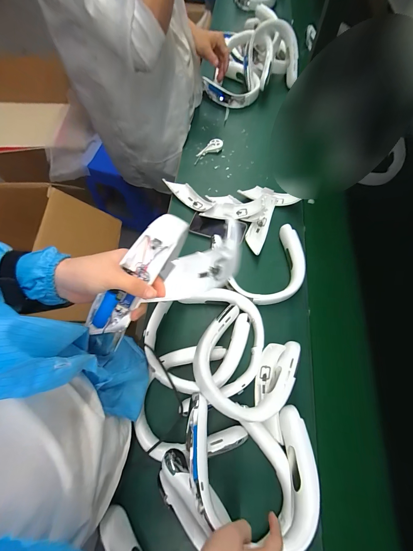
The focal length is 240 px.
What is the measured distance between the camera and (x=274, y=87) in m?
0.950

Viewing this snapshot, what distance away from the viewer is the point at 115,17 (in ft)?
1.500

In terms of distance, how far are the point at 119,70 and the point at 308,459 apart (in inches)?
38.20

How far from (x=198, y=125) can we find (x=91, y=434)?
91.1 cm

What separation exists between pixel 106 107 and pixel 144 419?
2.732 feet

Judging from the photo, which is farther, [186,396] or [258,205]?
[258,205]

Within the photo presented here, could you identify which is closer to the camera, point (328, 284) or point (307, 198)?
point (307, 198)

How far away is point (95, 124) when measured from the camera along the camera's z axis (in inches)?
32.08

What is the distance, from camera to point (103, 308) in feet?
1.039

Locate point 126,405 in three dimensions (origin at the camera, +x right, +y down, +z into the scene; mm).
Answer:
(-136, 222, 412)

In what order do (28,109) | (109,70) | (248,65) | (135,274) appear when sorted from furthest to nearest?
1. (28,109)
2. (248,65)
3. (109,70)
4. (135,274)

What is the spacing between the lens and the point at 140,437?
446 mm

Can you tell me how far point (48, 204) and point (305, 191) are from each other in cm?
72.2

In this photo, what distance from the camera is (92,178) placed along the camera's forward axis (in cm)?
123.7

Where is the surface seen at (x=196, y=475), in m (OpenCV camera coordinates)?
(-0.014, 0.290, 0.351)

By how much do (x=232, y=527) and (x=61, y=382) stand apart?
0.919 ft

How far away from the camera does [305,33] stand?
1102mm

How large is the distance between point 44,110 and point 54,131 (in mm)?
170

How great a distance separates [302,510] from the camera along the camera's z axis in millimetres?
350

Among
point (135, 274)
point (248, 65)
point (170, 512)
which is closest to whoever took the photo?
point (135, 274)

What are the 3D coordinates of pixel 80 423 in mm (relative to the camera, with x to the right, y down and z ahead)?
(-151, 177, 289)

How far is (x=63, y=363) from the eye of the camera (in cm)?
23.3

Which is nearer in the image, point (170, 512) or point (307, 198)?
point (170, 512)
